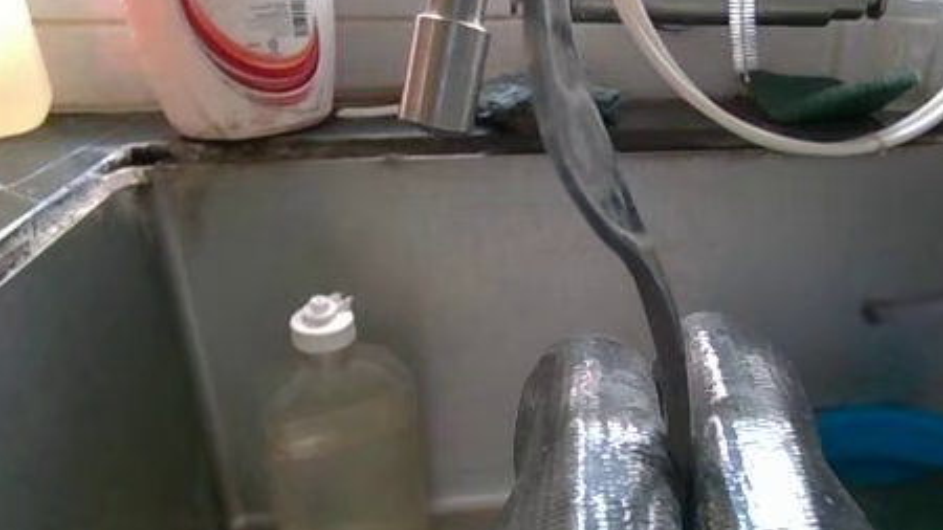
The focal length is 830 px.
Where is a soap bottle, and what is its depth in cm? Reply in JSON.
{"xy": [346, 451], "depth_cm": 39.1}
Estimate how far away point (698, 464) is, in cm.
7.1
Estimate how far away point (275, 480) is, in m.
0.396
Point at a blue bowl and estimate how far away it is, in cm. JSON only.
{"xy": [872, 443], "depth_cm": 48.2}
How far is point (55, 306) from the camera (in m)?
0.297
